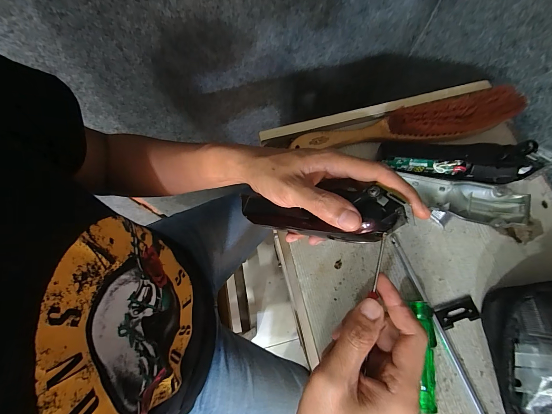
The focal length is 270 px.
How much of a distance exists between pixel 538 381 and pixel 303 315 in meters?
0.343

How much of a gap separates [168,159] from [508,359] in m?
0.401

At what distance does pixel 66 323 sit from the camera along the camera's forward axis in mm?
209

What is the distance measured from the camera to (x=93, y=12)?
14.25 inches

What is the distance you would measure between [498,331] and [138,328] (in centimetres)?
36.2

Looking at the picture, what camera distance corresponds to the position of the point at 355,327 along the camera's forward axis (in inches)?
8.11

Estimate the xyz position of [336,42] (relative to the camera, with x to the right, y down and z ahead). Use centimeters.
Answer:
(11.8, -31.9, 52.3)

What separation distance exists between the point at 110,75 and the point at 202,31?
174mm

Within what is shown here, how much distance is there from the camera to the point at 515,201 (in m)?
0.278

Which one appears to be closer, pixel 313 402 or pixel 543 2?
pixel 313 402

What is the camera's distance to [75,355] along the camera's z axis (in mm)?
208

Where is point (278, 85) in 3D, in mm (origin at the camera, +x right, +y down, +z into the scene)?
(6, -261, 578)

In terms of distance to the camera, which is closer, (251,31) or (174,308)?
(174,308)

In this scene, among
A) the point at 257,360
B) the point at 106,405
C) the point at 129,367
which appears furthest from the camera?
the point at 257,360

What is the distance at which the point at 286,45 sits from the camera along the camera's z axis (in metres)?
0.490

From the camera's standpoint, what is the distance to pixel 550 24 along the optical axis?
29.6 centimetres

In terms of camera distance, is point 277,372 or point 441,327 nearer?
point 441,327

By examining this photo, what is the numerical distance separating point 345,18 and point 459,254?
0.435m

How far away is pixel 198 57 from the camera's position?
18.42 inches

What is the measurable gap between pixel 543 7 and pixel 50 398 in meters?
0.582

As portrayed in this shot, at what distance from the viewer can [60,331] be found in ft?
0.661

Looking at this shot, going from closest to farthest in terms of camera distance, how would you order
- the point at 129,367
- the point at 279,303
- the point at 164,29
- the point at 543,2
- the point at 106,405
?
the point at 106,405 < the point at 129,367 < the point at 543,2 < the point at 164,29 < the point at 279,303

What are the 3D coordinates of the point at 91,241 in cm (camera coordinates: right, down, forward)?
(-16.4, 3.0, 23.9)
